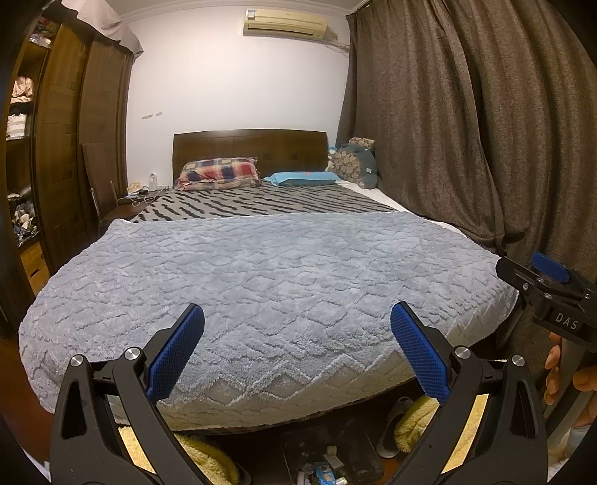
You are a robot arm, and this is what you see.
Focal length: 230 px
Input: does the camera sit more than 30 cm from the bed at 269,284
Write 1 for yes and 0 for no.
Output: 1
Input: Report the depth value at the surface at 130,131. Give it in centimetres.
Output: 160.0 cm
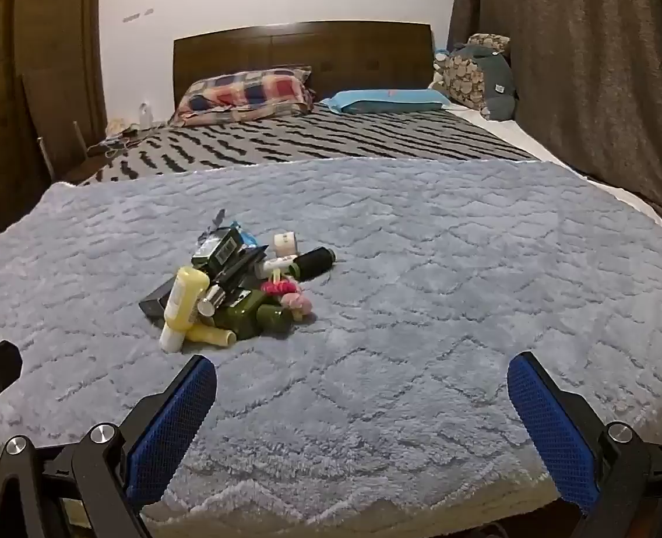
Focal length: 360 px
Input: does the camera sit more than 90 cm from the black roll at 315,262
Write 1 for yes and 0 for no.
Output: 0
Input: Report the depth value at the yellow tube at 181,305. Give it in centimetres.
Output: 30.2 cm
